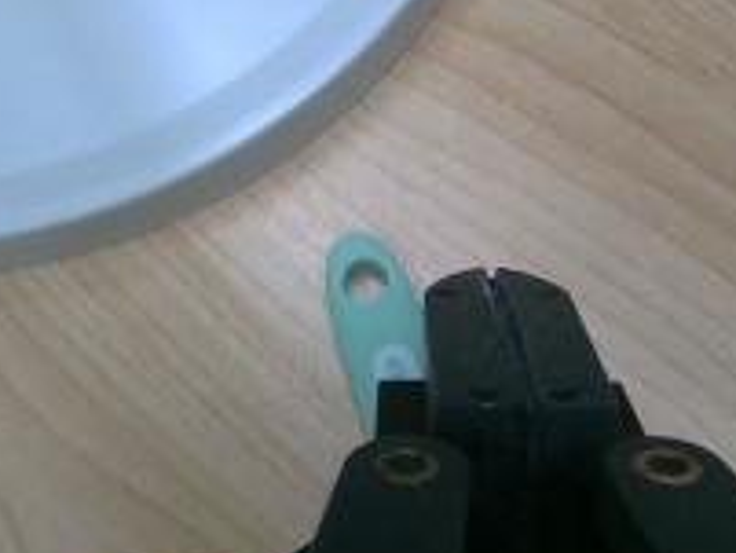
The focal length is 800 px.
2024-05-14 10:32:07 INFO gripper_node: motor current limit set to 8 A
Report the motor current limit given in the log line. 8 A
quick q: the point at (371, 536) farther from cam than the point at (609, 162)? no
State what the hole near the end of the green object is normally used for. It is normally used for hanging the object on a hook.
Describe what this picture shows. A black gripper is above a light wood-grain surface, near a green handle-like object with a hole in its end and part of a large round silvery object.
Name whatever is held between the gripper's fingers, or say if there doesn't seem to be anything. Nothing visible; the fingers look closed
